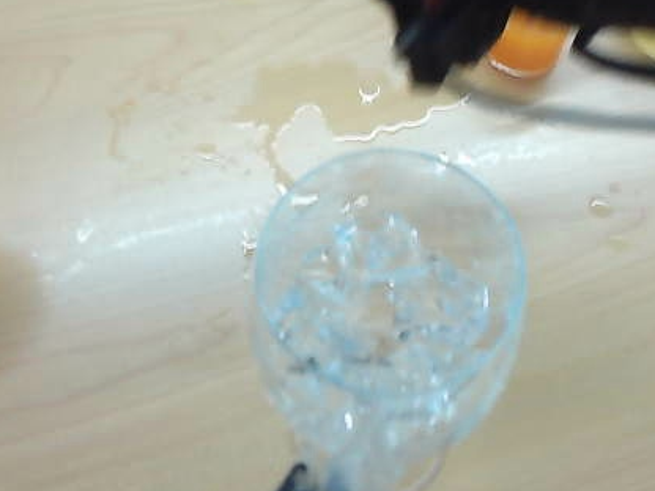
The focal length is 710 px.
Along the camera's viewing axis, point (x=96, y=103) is 44 centimeters out.
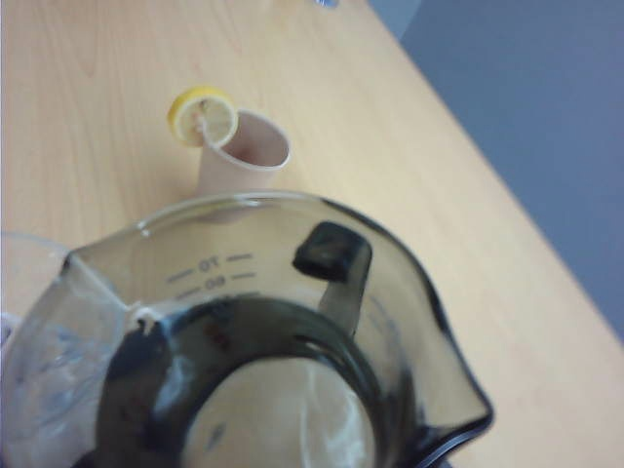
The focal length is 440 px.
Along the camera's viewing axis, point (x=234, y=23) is 68 centimeters out.
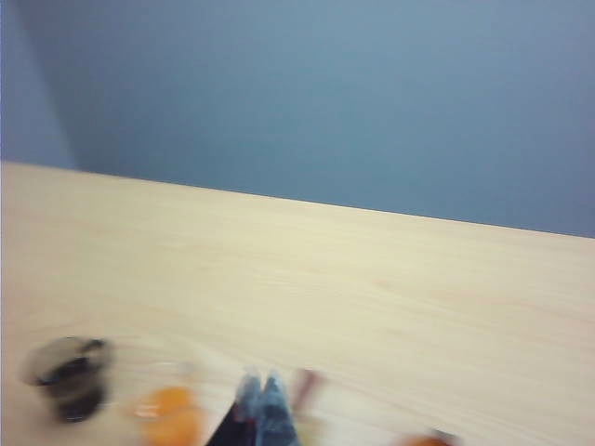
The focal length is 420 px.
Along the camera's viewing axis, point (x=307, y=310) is 53 centimeters out.
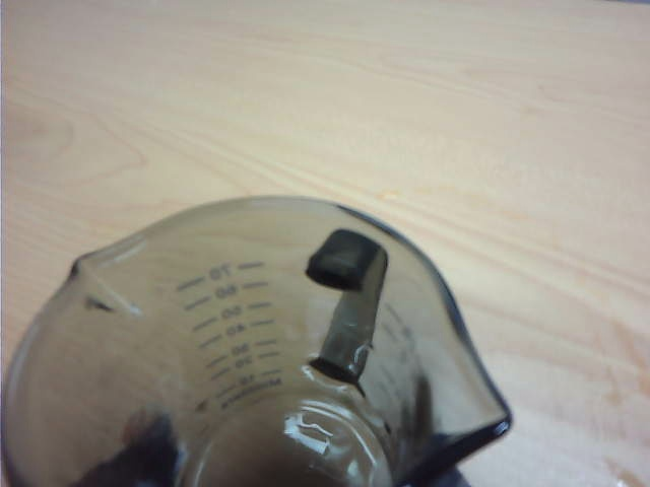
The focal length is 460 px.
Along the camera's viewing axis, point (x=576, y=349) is 15 centimeters out.
